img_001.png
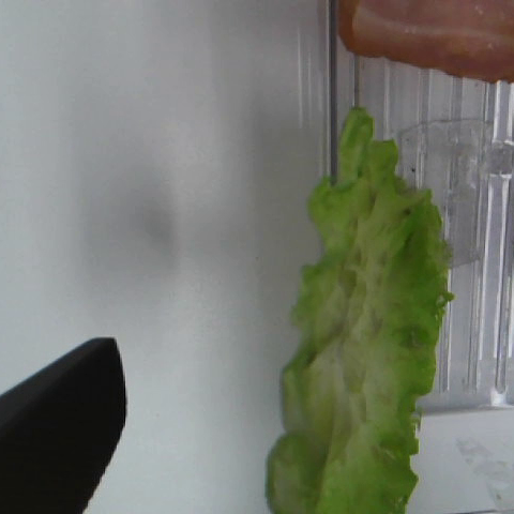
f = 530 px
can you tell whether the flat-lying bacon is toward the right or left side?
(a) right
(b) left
a
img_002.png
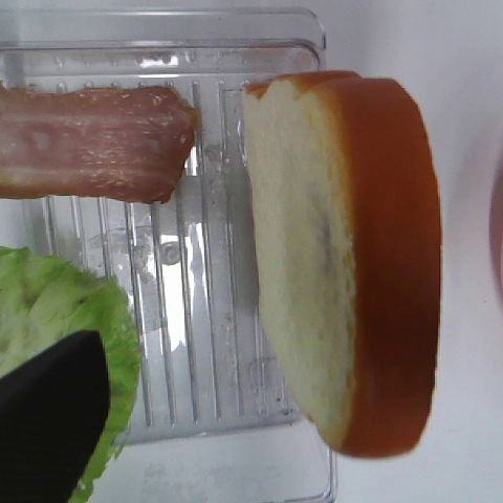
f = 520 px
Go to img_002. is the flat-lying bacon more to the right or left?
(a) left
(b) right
a
